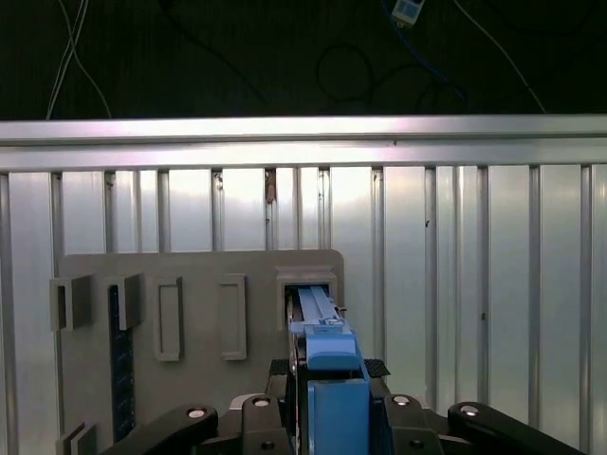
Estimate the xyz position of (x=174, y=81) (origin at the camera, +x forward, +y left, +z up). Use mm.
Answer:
(1108, 374, 446)

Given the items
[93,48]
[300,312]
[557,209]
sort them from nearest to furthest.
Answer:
[300,312] → [557,209] → [93,48]

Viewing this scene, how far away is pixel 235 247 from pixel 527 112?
1172 mm

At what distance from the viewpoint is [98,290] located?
27.1 centimetres

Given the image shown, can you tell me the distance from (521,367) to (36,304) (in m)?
0.371

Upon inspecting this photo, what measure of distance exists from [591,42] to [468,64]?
379 millimetres

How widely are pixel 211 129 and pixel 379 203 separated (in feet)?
0.451

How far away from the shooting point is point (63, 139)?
10.90 inches

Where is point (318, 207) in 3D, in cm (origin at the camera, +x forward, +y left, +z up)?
(28.2, -1.3, 1.8)

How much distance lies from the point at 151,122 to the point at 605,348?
1.259ft

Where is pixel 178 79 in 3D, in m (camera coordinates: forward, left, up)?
(1.107, 0.362, 0.451)

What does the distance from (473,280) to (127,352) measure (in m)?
0.260

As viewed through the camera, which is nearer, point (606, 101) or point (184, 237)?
point (184, 237)

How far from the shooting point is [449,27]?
3.633 ft

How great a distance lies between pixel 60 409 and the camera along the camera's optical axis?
0.280m

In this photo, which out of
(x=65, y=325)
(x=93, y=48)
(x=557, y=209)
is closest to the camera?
(x=65, y=325)

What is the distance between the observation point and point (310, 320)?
0.551ft

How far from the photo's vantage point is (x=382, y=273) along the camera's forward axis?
0.285 m

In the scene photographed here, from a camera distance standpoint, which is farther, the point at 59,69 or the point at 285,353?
the point at 59,69

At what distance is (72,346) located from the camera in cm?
27.4

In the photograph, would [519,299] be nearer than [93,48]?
Yes

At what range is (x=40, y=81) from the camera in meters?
1.104

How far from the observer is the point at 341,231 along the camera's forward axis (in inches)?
11.11
